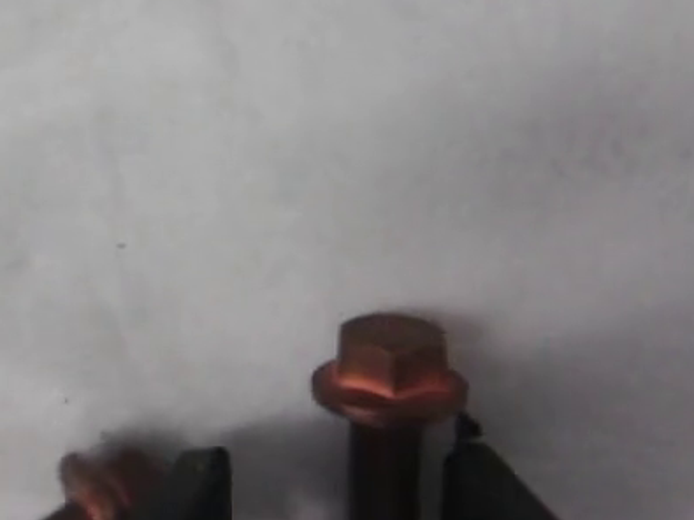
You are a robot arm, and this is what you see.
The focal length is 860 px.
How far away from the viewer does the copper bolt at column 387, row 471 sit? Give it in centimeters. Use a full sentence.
The z-distance from the camera to the copper bolt at column 387, row 471 is 11 cm.

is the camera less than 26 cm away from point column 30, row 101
yes

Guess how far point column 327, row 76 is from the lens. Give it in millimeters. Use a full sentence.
In camera coordinates, point column 327, row 76 has a depth of 121 mm.

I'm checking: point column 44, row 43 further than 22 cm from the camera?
no

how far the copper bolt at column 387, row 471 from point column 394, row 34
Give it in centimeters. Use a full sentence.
The direct distance between the copper bolt at column 387, row 471 and point column 394, row 34 works out to 6 cm.

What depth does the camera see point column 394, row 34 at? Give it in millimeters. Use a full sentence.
Relative to the camera, point column 394, row 34 sits at a depth of 120 mm.

